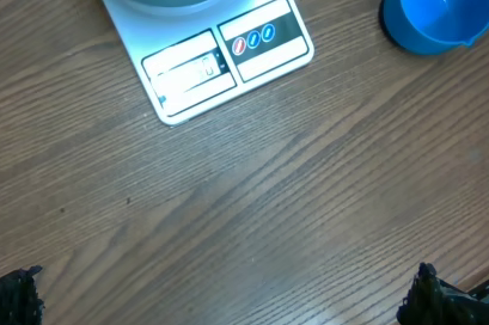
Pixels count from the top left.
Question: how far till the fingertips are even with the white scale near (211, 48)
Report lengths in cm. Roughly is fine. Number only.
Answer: 27

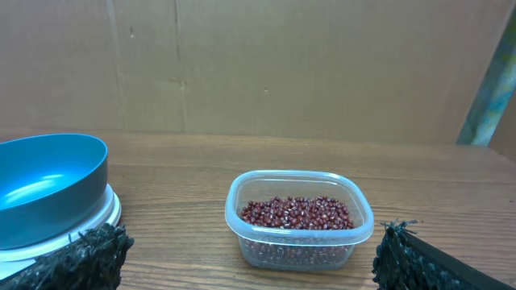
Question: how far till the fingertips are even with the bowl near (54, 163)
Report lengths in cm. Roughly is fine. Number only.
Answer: 25

